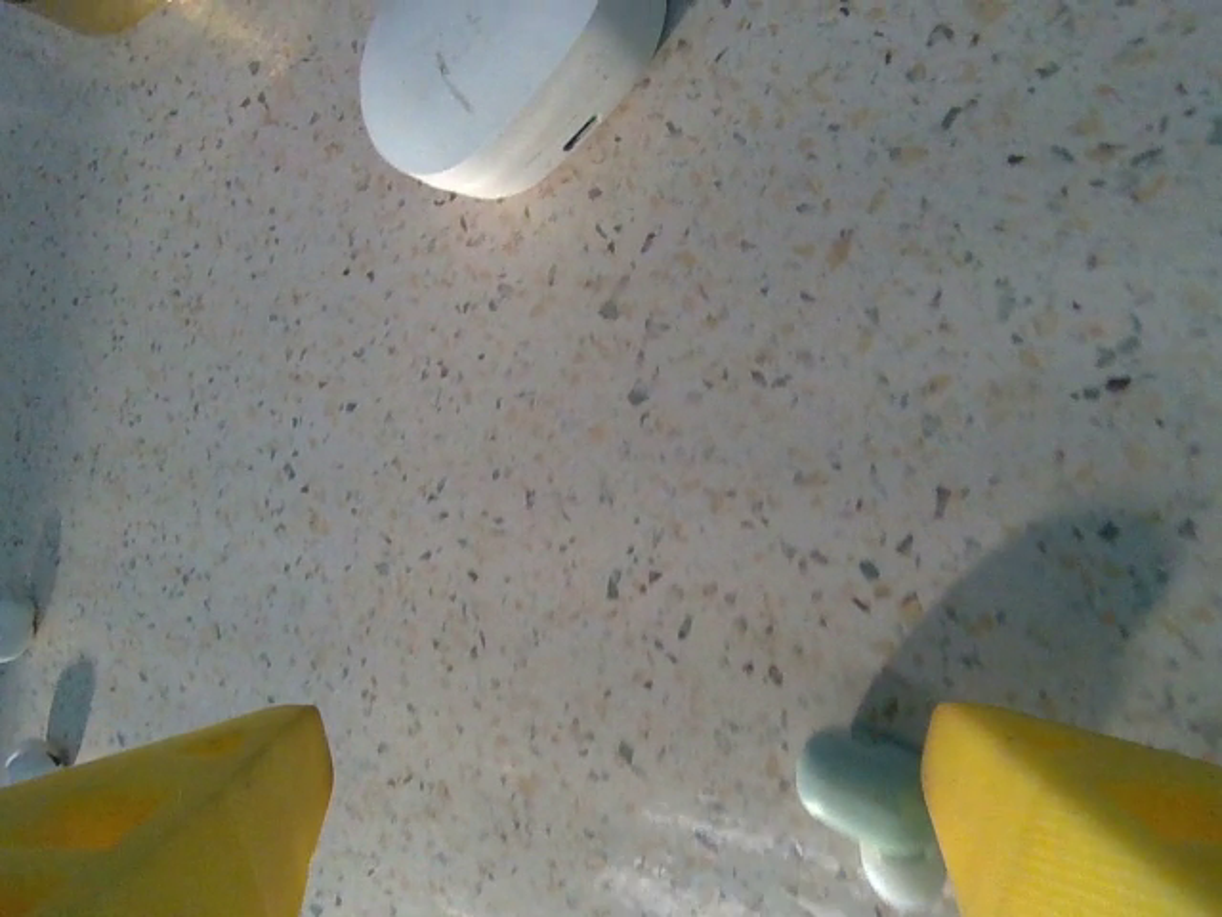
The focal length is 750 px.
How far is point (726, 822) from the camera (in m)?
0.13
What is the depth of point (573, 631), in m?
0.15
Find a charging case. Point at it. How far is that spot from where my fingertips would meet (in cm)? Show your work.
Where the fingertips would meet: pixel (624, 744), depth ~ 9.3 cm
Charging case: pixel (482, 90), depth ~ 12.4 cm
Forward = object depth - fingertip depth = 12.4 - 9.3 = 3.1 cm
Right of the fingertips ~ -2.3 cm
Down from the fingertips ~ -9.7 cm
Straight-line distance = sqrt(forward**2 + right**2 + down**2) = sqrt(3.1**2 + (-2.3)**2 + (-9.7)**2) = 10.4 cm
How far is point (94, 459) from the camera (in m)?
0.24
